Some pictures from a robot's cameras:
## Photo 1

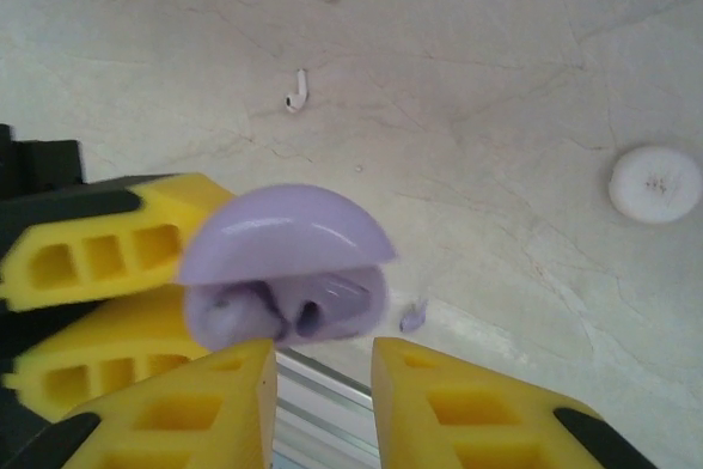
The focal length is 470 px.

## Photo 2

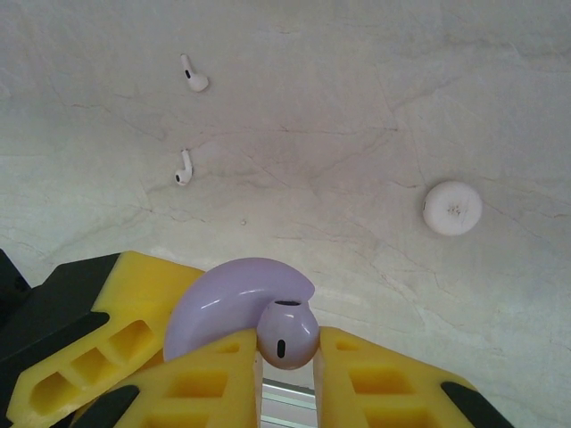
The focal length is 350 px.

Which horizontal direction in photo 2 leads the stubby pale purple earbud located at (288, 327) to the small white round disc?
right

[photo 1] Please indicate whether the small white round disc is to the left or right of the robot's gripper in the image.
right

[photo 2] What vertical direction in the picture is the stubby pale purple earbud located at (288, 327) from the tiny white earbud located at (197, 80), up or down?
down

